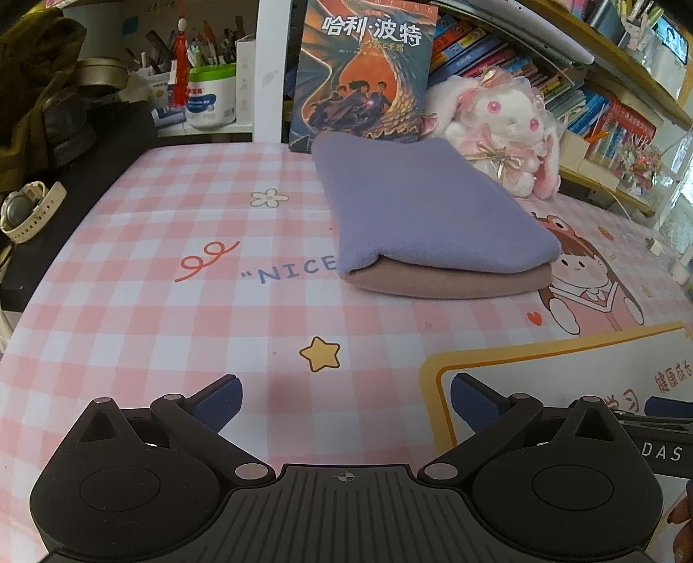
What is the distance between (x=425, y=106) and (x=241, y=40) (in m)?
0.289

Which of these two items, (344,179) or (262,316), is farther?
(344,179)

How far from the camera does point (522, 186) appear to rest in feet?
1.303

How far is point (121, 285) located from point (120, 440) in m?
0.205

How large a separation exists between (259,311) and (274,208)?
0.422ft

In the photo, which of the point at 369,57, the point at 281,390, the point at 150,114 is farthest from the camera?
the point at 150,114

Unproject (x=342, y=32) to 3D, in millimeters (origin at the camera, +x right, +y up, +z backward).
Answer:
(-6, 328, -299)

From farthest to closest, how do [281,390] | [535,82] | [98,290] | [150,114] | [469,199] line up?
[535,82] > [150,114] > [469,199] > [98,290] > [281,390]

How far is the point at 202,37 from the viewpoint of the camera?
1.345 ft

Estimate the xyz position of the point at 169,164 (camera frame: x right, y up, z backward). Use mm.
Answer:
(-231, 174, -349)

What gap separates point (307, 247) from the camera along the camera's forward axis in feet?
0.880

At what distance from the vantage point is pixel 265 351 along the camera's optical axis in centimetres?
19.7

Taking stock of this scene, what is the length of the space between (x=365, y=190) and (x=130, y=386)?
0.211 m

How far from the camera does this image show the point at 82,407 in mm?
144

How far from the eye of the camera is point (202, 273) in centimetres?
23.3

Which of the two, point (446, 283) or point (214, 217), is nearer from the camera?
point (446, 283)

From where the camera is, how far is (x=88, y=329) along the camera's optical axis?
0.180 m

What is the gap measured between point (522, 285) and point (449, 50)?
405mm

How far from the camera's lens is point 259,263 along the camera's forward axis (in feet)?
0.815

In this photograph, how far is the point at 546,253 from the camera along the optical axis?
22.5cm

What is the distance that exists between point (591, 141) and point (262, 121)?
602mm

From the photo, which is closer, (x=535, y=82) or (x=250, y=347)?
(x=250, y=347)

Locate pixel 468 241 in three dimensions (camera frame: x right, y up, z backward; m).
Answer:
(0.086, 0.041, -0.218)
